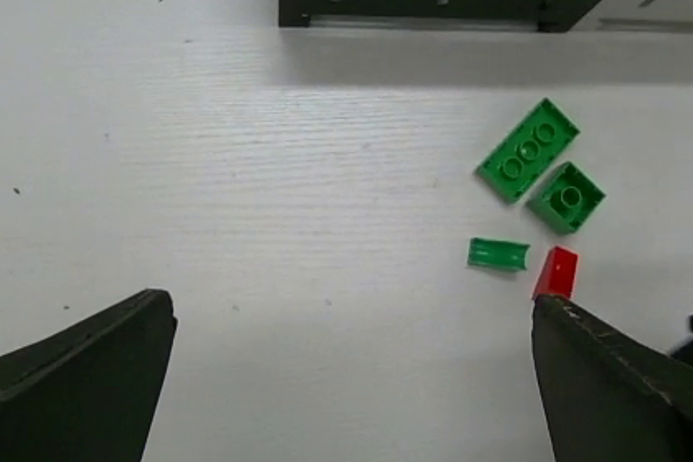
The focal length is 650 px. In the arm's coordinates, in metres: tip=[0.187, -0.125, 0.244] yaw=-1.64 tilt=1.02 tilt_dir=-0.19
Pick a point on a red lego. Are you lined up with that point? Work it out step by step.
Red lego: pixel (558, 273)
Spot straight below the gripper: (290, 310)
Gap right in the picture ≈ 0.161 m
Gap up in the picture ≈ 0.023 m
Picture right, in the arm's axes = (cos(yaw), sin(yaw)) = (cos(-1.64), sin(-1.64)) = (-0.069, -0.998)
Picture up, in the arm's axes = (-sin(yaw), cos(yaw)) = (0.998, -0.069)
Move = gap right · picture right + gap up · picture up = 0.161 · (-0.069, -0.998) + 0.023 · (0.998, -0.069) = (0.012, -0.162) m
Goal = tip + move = (0.187, -0.125) + (0.012, -0.162) = (0.199, -0.287) m
Distance to move = √(0.012² + (-0.162)²) = 0.162 m
Lined up (within 0.02 m)? 0.162 ≥ 0.02, so no
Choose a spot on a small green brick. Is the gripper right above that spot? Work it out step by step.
Small green brick: pixel (570, 198)
Spot straight below the gripper: (290, 310)
Gap right in the picture ≈ 0.171 m
Gap up in the picture ≈ 0.070 m
Picture right, in the arm's axes = (cos(yaw), sin(yaw)) = (cos(-1.64), sin(-1.64)) = (-0.069, -0.998)
Picture up, in the arm's axes = (-sin(yaw), cos(yaw)) = (0.998, -0.069)
Move = gap right · picture right + gap up · picture up = 0.171 · (-0.069, -0.998) + 0.070 · (0.998, -0.069) = (0.058, -0.175) m
Goal = tip + move = (0.187, -0.125) + (0.058, -0.175) = (0.245, -0.300) m
Distance to move = √(0.058² + (-0.175)²) = 0.184 m
Lined up (within 0.02 m)? 0.184 ≥ 0.02, so no
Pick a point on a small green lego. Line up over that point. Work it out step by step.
Small green lego: pixel (489, 253)
Spot straight below the gripper: (290, 310)
Gap right in the picture ≈ 0.119 m
Gap up in the picture ≈ 0.035 m
Picture right, in the arm's axes = (cos(yaw), sin(yaw)) = (cos(-1.64), sin(-1.64)) = (-0.069, -0.998)
Picture up, in the arm's axes = (-sin(yaw), cos(yaw)) = (0.998, -0.069)
Move = gap right · picture right + gap up · picture up = 0.119 · (-0.069, -0.998) + 0.035 · (0.998, -0.069) = (0.027, -0.121) m
Goal = tip + move = (0.187, -0.125) + (0.027, -0.121) = (0.214, -0.246) m
Distance to move = √(0.027² + (-0.121)²) = 0.124 m
Already lined up (within 0.02 m)? 0.124 ≥ 0.02, so no
